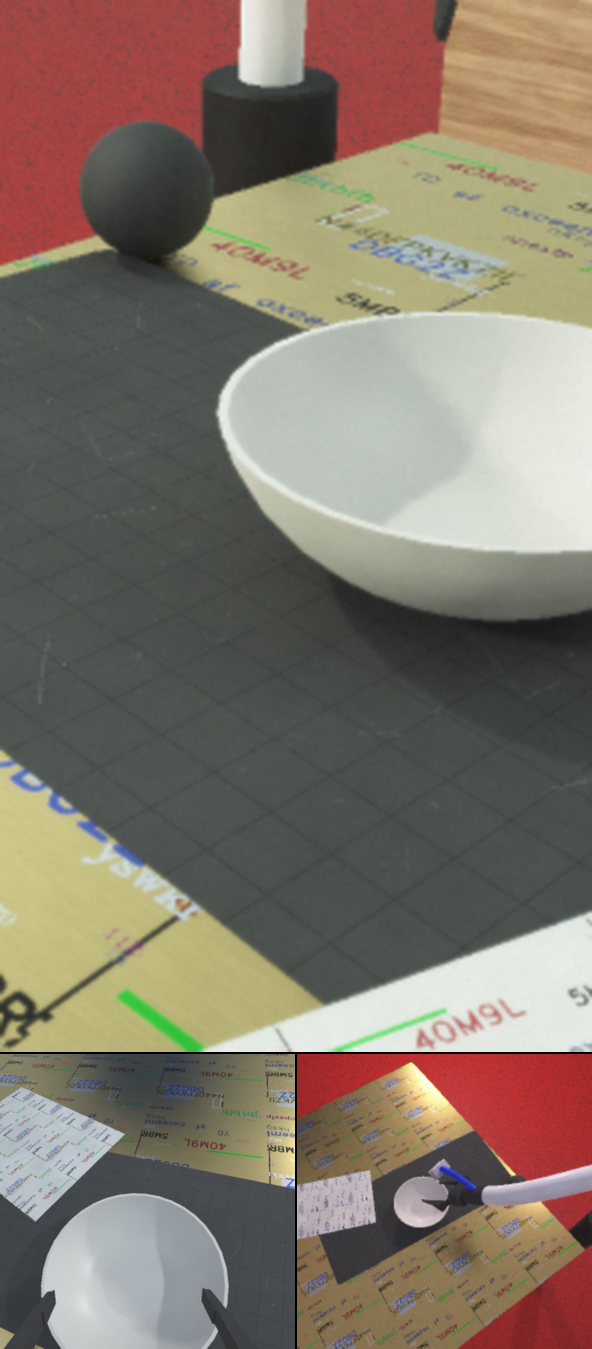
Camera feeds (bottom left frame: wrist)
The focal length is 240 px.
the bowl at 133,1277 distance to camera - 0.281 m
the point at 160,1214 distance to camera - 0.291 m
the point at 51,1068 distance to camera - 0.552 m
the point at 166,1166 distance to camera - 0.376 m
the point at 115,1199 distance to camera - 0.283 m
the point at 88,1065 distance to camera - 0.549 m
